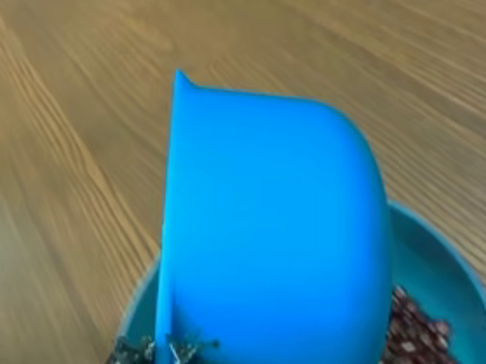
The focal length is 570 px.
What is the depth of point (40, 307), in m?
0.458
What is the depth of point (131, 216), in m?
0.452
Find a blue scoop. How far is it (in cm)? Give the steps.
Position in the image: (274, 286)
Opposite edges: (162, 249), (390, 267)
Apparent span = sqrt((390 - 162)^2 + (267 - 249)^2) = 229 px
Actual span ≈ 4.1 cm
Depth = focal length * actual span / apparent span = 570 * 4.1 / 229 = 10.2 cm
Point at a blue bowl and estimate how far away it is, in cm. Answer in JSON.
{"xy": [432, 274], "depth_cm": 24.7}
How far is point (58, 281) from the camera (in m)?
0.461
